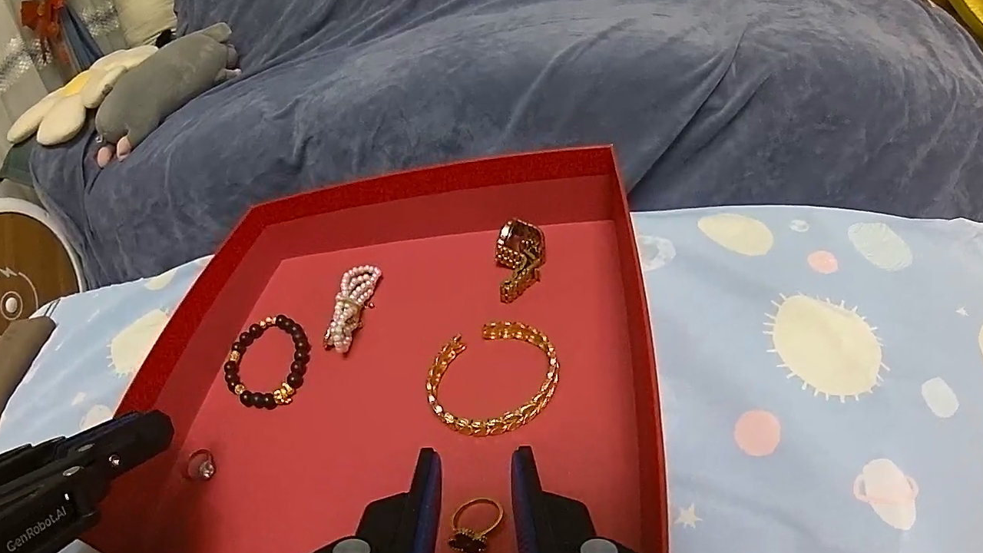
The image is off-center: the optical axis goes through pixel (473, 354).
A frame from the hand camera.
I need the 3D location of the dark stone in the camera's coordinate frame (x right, y up, z backward). What is it in inches?
=> [0.0, -2.7, -6.5]
Give the 3D coordinates of the gold watch relative to the camera origin, in inches, with the axis convention x right, y up, z backward.
=> [0.9, 1.6, -9.6]
